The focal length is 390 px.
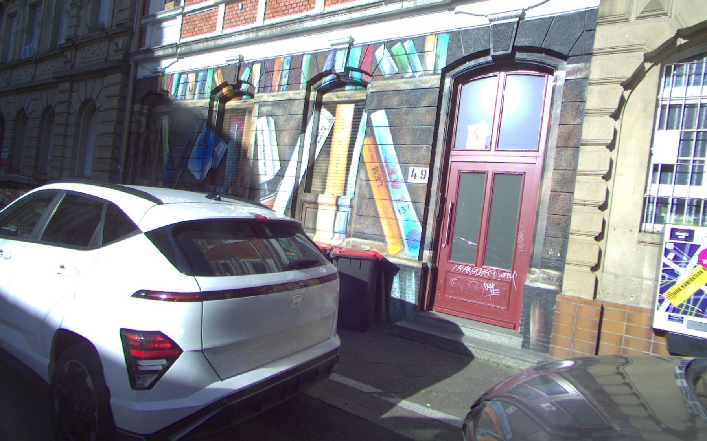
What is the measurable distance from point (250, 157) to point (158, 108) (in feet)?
12.8

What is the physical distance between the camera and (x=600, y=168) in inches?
173

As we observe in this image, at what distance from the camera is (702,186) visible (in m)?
4.22

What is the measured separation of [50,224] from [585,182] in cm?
514

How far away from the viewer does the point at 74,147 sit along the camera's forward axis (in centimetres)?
1096

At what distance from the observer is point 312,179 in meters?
7.03

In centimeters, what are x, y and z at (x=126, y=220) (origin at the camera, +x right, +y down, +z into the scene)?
(-138, 0, 236)

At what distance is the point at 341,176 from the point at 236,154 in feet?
8.95

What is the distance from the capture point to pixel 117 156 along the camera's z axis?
32.0ft

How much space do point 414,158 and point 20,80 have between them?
15024 mm

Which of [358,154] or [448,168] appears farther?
[358,154]

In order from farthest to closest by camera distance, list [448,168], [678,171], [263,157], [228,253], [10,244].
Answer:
[263,157] > [448,168] > [678,171] > [10,244] > [228,253]

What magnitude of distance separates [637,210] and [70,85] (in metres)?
13.6

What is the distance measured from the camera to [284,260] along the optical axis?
257cm

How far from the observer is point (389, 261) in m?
5.75

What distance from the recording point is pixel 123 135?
9696 millimetres

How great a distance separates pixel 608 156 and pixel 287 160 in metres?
4.83

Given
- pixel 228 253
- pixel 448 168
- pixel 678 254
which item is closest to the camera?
pixel 228 253

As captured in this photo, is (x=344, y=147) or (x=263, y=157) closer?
(x=344, y=147)

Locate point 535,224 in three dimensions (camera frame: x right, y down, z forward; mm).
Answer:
(2390, 57, 5107)

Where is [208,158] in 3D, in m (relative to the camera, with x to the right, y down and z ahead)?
(-3.10, -1.28, 8.33)

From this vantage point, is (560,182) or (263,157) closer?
(560,182)

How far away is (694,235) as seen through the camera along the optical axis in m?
3.79
